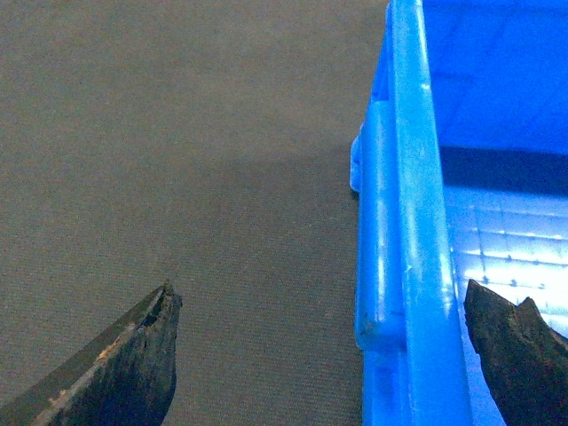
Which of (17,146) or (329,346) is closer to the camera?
(329,346)

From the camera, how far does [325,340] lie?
0.823 feet

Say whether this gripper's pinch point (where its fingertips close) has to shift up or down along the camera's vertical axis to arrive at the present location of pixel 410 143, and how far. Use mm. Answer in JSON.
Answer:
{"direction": "up", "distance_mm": 50}

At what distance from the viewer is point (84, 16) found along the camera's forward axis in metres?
0.461

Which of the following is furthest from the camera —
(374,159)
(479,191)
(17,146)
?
(17,146)

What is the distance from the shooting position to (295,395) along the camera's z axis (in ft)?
0.767

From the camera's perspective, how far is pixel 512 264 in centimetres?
27.6

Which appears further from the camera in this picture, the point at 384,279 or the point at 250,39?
the point at 250,39

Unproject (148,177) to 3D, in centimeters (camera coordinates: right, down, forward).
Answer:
(-13.0, -4.0, 32.5)

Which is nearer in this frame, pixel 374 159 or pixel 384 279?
pixel 384 279

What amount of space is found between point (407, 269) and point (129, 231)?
25.7 cm

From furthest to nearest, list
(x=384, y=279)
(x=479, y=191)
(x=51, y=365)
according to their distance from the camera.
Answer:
(x=479, y=191), (x=51, y=365), (x=384, y=279)

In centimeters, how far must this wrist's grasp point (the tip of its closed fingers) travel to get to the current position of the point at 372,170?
6.4

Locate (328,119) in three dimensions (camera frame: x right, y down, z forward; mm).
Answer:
(37, -103, 361)

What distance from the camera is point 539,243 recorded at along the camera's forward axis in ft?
0.933

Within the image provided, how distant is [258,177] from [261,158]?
2.3cm

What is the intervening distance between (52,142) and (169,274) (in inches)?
7.75

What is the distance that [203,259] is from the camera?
0.283 metres

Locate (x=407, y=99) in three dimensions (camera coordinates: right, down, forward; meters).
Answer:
(0.043, -0.046, 0.134)

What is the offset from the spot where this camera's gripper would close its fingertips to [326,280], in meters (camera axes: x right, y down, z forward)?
(0.017, 0.023, 0.173)

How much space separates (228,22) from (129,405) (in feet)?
1.577

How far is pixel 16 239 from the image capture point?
293mm

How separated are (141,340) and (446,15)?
24.3cm

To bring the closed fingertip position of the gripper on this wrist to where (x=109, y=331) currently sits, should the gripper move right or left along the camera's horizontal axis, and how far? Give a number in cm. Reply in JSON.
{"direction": "left", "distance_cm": 4.9}

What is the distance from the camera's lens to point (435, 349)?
9.1 cm

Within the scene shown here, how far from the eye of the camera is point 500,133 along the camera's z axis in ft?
1.013

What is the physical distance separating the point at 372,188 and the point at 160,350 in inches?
3.64
